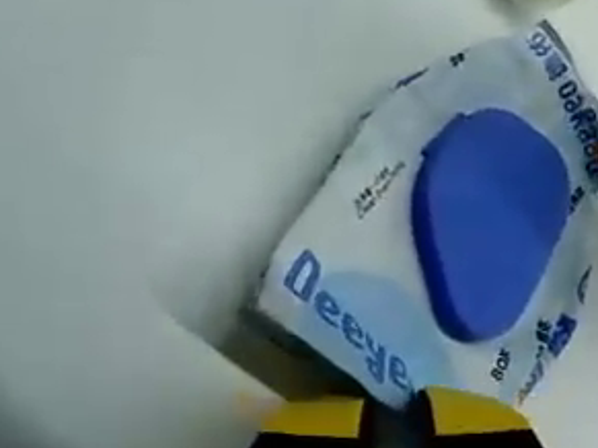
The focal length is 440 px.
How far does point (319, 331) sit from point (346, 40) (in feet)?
0.371

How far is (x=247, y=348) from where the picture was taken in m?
0.124

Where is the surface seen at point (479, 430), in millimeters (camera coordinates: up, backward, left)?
(-48, -84, -38)

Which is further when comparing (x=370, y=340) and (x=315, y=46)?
(x=315, y=46)

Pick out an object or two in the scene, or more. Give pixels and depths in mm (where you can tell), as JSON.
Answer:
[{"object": "round white counter", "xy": [35, 60]}, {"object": "big blue oval lid", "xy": [469, 227], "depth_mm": 151}]

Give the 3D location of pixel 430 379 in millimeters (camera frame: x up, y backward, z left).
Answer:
(-51, -131, -41)

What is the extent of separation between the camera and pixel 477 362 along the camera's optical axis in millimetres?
144

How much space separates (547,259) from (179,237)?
0.149 meters

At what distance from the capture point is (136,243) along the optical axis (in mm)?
119

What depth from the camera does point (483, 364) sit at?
145mm

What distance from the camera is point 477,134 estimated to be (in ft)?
0.537

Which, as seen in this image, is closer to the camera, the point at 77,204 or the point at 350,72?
the point at 77,204

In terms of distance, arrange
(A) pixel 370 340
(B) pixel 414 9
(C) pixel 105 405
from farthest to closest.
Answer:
1. (B) pixel 414 9
2. (A) pixel 370 340
3. (C) pixel 105 405

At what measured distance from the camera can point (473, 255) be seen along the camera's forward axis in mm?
149

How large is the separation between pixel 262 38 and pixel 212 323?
0.099 metres

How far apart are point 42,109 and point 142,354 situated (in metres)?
0.078

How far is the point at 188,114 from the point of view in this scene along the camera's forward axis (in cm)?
13.2

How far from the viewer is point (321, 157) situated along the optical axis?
5.75 inches
